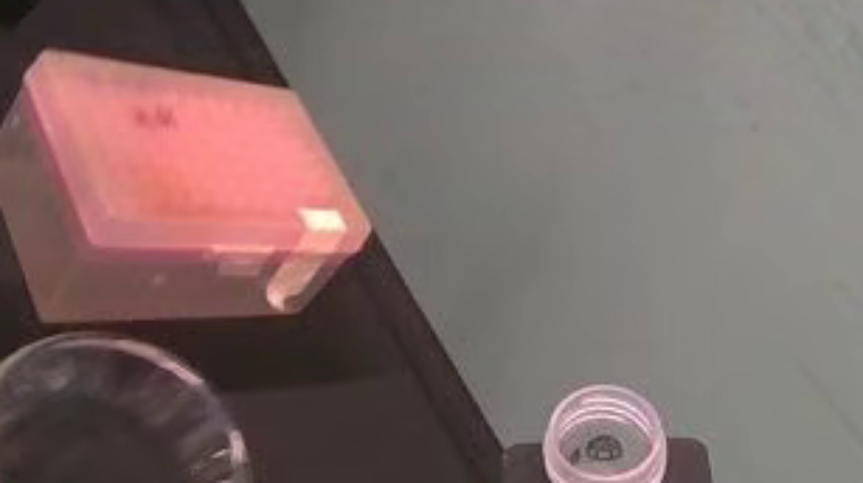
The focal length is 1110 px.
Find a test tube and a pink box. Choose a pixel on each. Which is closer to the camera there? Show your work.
Test tube: pixel (605, 436), depth ≈ 14.8 cm
Pink box: pixel (161, 197), depth ≈ 37.6 cm
Compare the depths: 14.8 < 37.6
Closer to the camera: test tube
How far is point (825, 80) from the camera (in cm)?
78.2
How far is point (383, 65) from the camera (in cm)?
104.9
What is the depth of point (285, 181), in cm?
42.4
